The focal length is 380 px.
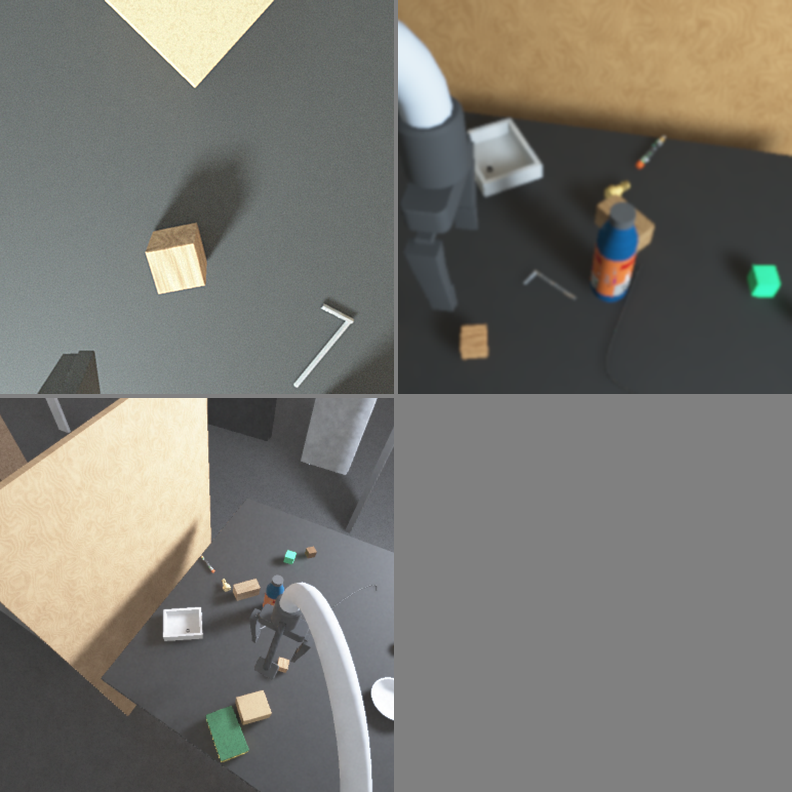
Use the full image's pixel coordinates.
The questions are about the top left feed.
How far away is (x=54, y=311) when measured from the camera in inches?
10.38

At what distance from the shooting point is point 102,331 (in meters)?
0.267

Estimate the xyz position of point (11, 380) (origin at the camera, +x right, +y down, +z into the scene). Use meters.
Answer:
(-0.135, 0.134, 0.285)

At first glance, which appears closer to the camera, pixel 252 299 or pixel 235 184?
pixel 235 184

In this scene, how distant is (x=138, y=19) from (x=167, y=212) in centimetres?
11.4

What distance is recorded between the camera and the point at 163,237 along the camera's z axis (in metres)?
0.227

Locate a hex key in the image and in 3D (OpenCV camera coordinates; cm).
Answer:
(328,344), at (9.2, 10.2, 26.0)

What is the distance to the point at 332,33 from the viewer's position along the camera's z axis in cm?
19.7

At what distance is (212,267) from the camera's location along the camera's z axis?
0.247 meters

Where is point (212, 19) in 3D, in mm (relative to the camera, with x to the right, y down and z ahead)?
(7, -72, 154)

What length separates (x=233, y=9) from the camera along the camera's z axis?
15.3 cm

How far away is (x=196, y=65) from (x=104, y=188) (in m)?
0.104

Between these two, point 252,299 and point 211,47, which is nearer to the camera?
point 211,47

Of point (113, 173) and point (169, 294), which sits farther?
point (169, 294)

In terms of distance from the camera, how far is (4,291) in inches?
10.24

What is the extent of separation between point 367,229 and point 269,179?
7.0cm

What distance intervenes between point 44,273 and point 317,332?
188mm

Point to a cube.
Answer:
(177, 258)

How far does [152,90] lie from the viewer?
0.695ft
